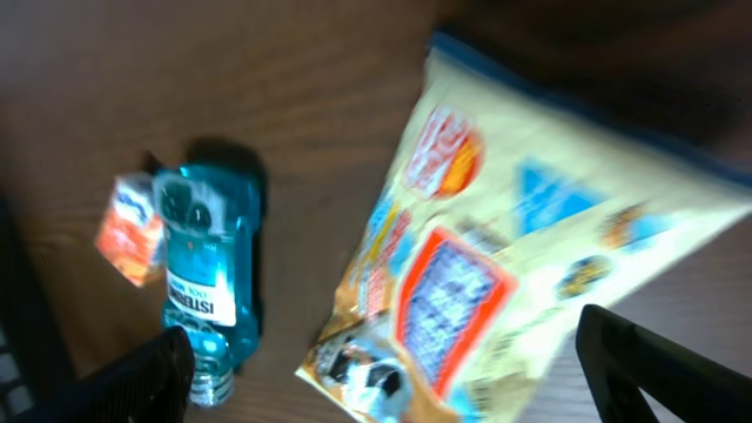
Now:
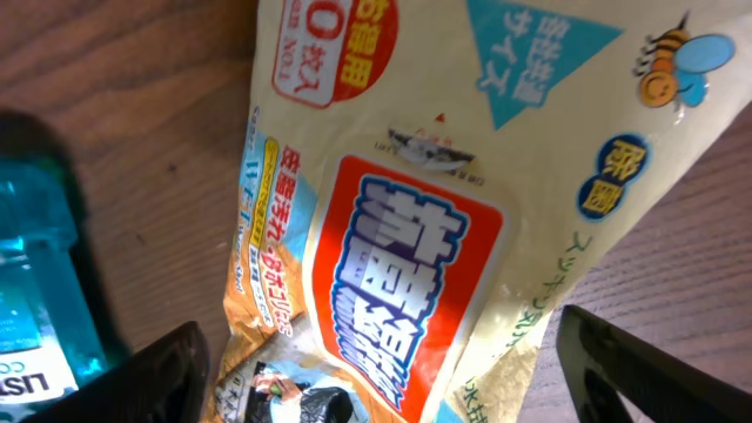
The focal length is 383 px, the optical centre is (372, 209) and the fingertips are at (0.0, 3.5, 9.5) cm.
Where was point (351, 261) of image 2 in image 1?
[427, 285]
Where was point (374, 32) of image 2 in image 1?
[467, 163]
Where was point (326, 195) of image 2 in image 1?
[419, 245]
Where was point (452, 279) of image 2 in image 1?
[483, 311]
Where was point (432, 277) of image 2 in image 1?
[471, 307]
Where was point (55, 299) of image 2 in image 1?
[240, 263]
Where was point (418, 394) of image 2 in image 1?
[449, 376]
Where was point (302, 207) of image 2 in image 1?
[403, 247]
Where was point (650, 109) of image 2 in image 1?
[606, 249]
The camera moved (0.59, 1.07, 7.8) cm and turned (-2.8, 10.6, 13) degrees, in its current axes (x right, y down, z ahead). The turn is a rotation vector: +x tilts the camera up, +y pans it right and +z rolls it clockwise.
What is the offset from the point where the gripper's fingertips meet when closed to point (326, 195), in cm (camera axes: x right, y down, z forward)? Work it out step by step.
Same point in image 1: (419, 245)
Lens distortion: small
Without the rotation = (419, 245) rotated by (2.8, -10.6, -13) degrees = (353, 223)
Disparity in y = 223 − 195 = 28 px
Pixels from centre = 223 − 209 = 14 px
Depth = (focal length × move down − pixels from centre × move ahead) ÷ disparity = (383 × 1.07 − 14 × 7.8) ÷ 28 = (409.81 − 109.2) ÷ 28 = 300.61 ÷ 28 = 10.7 cm
Right of the camera = (x − centre x) × depth ÷ focal length = (326 − 372) × 10.7 ÷ 383 = -1.3 cm
Down from the camera = (y − centre y) × depth ÷ focal length = (195 − 209) × 10.7 ÷ 383 = -0.4 cm
Offset = (right, down, depth) − fingertips = (-1.3, -0.4, 10.7) − (0.0, 3.5, 9.5) = (-1.3, -3.9, 1.2) cm
Would closing now pinch that exact spot? no
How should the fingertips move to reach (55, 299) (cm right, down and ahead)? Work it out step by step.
Same point in image 1: (240, 263)
Lens distortion: small
Without the rotation = (240, 263) rotated by (2.8, -10.6, -13) degrees = (172, 287)
Disparity in x = 172 − 55 = 117 px
Pixels from centre = 172 − 372 = -200 px
Depth = (focal length × move right − pixels from centre × move ahead) ÷ disparity = (383 × 0.59 − (-200) × 7.8) ÷ 117 = (225.97 − (-1560)) ÷ 117 = 1785.97 ÷ 117 = 15.3 cm
Right of the camera = (x − centre x) × depth ÷ focal length = (55 − 372) × 15.3 ÷ 383 = -12.7 cm
Down from the camera = (y − centre y) × depth ÷ focal length = (299 − 209) × 15.3 ÷ 383 = 3.6 cm
Offset = (right, down, depth) − fingertips = (-12.7, 3.6, 15.3) − (0.0, 3.5, 9.5) = (-12.7, 0.1, 5.8) cm
Would closing now pinch that exact spot? no
